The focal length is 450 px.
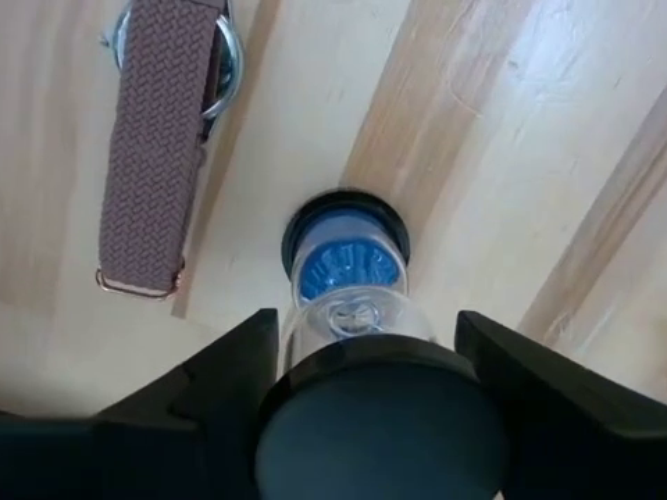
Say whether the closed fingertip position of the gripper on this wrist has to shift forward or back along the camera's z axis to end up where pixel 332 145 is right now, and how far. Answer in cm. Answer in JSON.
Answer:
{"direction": "forward", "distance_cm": 4.5}

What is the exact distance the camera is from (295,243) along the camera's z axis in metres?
0.161

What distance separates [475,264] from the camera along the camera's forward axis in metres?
0.173

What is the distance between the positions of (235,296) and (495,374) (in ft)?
0.369

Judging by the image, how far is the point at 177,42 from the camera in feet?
0.410

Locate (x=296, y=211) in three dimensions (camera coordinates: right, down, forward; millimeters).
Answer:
(-13, -14, 163)

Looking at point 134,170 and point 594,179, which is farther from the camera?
point 594,179

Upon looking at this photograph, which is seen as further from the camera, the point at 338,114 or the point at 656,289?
the point at 656,289

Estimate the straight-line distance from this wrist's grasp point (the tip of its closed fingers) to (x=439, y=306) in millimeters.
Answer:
78

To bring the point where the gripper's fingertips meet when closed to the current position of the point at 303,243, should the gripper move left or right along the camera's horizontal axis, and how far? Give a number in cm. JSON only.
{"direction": "left", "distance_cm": 1.8}

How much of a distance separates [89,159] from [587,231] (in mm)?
181

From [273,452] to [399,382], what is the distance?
2.2 centimetres

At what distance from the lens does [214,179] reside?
158 mm

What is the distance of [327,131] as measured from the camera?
6.02 inches

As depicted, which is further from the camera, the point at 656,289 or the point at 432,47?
the point at 656,289

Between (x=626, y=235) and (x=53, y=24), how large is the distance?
8.23 inches

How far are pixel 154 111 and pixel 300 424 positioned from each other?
0.102m

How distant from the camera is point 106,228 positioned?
5.44 inches

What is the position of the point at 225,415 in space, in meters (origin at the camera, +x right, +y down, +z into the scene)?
(-0.016, 0.025, 0.068)

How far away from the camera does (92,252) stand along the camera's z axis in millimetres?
167

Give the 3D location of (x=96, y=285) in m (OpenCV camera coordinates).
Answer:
(-0.091, 0.014, 0.171)

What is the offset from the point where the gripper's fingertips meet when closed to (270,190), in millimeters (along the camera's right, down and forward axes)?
(-31, -40, 51)

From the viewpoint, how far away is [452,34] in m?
0.143

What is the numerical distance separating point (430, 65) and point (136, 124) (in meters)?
0.092

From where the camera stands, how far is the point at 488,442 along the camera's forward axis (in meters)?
0.069

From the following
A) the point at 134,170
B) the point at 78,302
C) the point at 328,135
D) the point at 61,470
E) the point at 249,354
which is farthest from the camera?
the point at 78,302

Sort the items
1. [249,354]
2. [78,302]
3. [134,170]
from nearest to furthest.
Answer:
[249,354] → [134,170] → [78,302]
